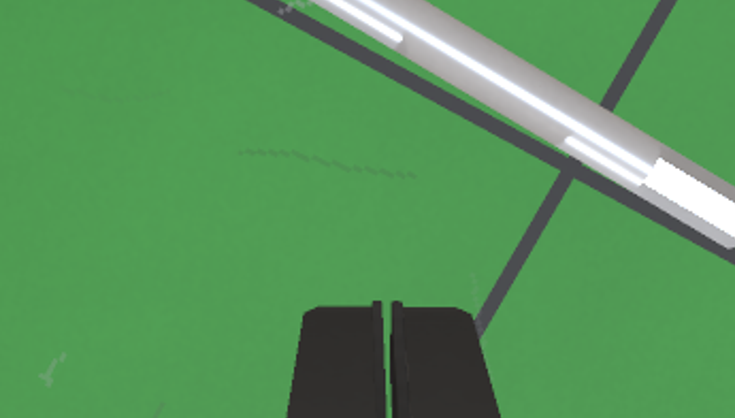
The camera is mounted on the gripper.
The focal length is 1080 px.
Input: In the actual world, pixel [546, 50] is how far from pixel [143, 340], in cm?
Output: 4.5 cm.
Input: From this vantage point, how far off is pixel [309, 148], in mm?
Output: 96 mm.
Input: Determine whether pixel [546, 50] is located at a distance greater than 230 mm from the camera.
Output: No.
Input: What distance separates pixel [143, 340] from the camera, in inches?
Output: 3.9 in.
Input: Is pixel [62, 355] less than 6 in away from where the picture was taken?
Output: Yes.
